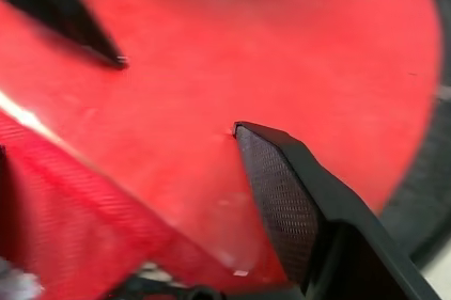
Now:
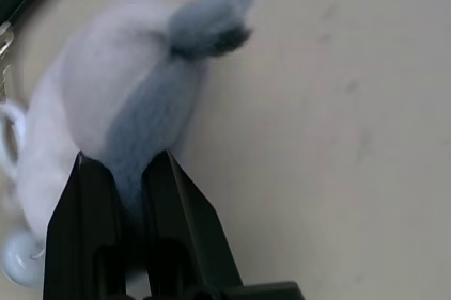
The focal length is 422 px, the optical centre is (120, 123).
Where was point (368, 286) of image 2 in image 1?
out of view
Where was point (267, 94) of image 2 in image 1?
out of view
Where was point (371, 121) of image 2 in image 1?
out of view
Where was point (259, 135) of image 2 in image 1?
out of view
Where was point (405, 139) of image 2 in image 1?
out of view
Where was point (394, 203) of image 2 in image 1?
out of view
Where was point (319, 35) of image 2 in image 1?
out of view
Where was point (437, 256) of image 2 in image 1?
out of view
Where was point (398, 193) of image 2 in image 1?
out of view
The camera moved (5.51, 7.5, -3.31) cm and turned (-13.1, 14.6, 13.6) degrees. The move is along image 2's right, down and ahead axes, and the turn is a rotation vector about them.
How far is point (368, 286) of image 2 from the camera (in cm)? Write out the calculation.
In image 1: out of view, so can't triangulate
Depth by eye ≈ 17.9 cm
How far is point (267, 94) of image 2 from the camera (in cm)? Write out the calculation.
In image 1: out of view, so can't triangulate
Depth by eye ≈ 18.1 cm
